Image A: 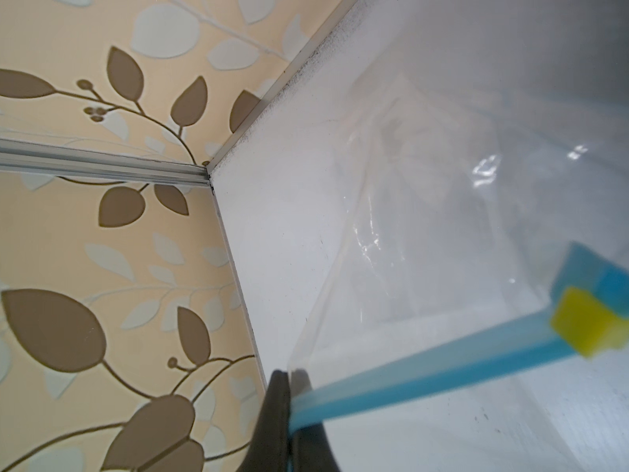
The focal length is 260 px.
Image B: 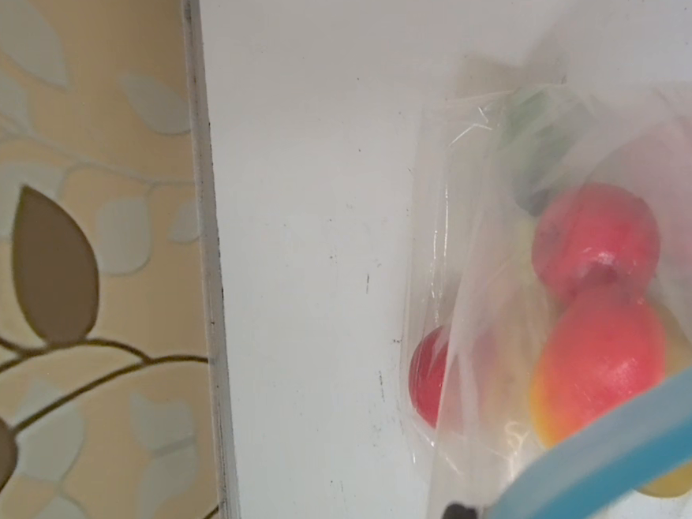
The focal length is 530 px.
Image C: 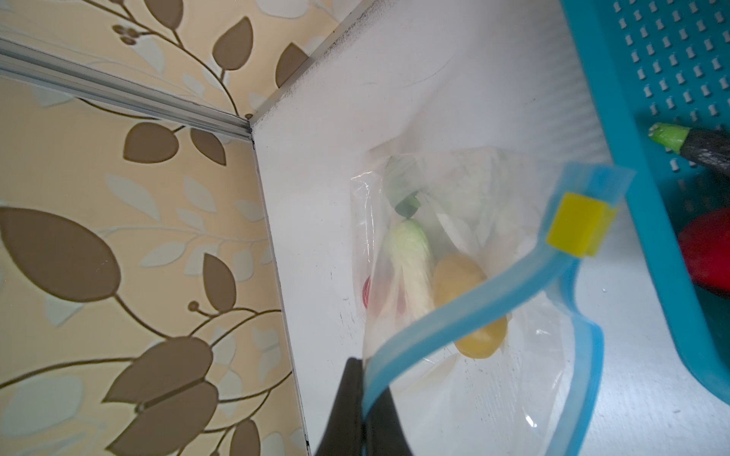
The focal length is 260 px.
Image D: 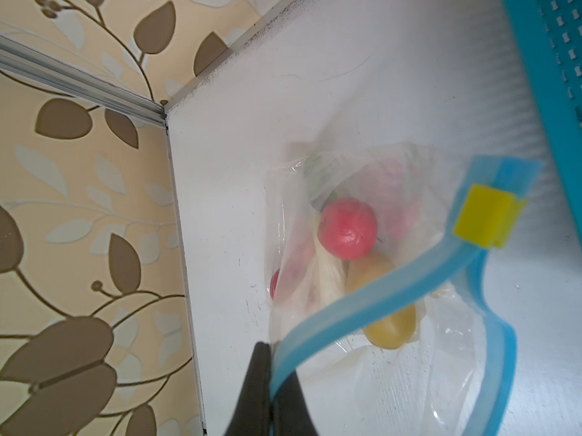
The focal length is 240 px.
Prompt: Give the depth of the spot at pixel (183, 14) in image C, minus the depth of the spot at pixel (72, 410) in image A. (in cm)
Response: 6.2 centimeters

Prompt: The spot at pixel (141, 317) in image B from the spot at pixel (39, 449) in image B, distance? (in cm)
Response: 11.1 centimeters

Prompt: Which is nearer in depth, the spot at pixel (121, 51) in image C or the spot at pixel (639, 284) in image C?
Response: the spot at pixel (639, 284) in image C

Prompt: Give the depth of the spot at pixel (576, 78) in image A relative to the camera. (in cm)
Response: 24.0 centimeters

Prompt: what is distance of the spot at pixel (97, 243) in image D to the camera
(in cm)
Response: 40.3 centimeters

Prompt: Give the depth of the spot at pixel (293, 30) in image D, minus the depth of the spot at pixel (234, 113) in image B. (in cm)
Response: -10.3 centimeters

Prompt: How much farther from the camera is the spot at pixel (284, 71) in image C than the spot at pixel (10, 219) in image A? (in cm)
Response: 18.6 centimeters

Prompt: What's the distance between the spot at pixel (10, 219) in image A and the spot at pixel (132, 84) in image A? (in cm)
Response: 24.5 centimeters

